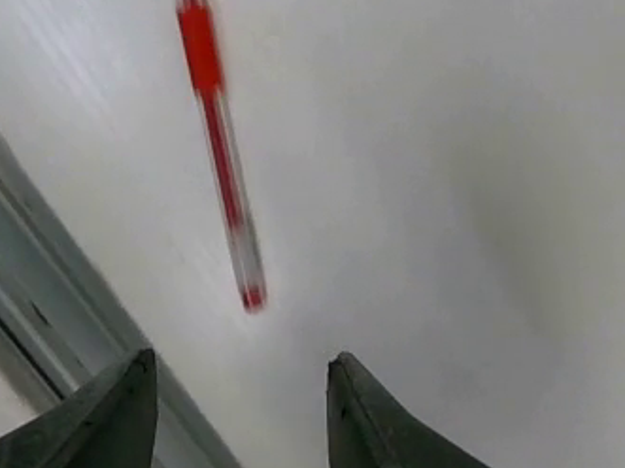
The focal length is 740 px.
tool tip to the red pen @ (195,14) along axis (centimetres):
14.2
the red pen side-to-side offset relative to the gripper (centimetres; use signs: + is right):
-1.9
